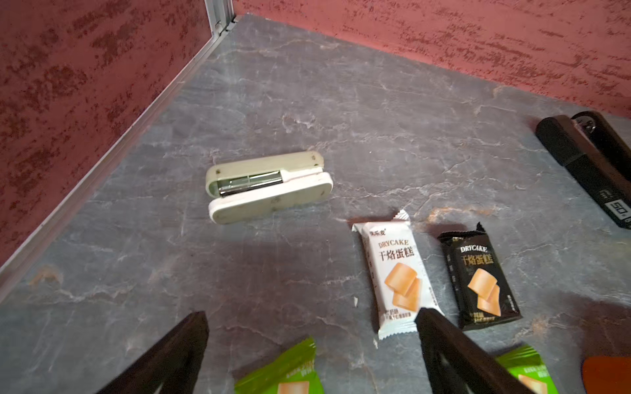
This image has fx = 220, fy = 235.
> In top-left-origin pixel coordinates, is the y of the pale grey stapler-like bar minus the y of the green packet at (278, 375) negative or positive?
Negative
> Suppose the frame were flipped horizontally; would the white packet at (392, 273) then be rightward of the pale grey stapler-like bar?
No
